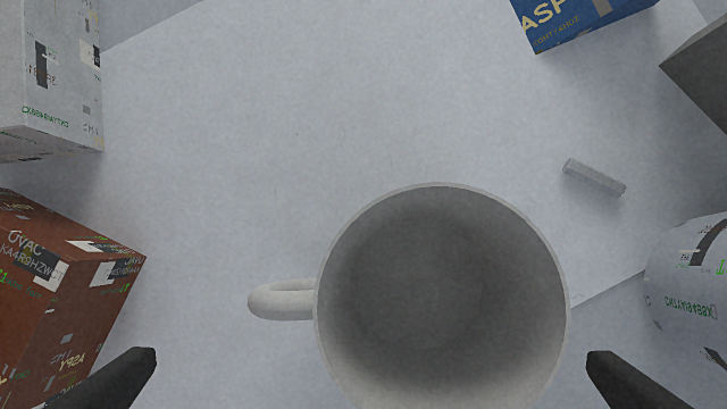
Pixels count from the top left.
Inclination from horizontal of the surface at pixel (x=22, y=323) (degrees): 0
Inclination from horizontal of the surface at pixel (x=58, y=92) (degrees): 90
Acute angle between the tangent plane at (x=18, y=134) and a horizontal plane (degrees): 90
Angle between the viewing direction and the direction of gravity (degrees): 6
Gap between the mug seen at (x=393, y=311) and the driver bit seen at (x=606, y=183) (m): 0.060
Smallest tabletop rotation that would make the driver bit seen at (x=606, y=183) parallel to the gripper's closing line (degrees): 27
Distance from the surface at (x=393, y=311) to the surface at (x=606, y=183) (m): 0.123
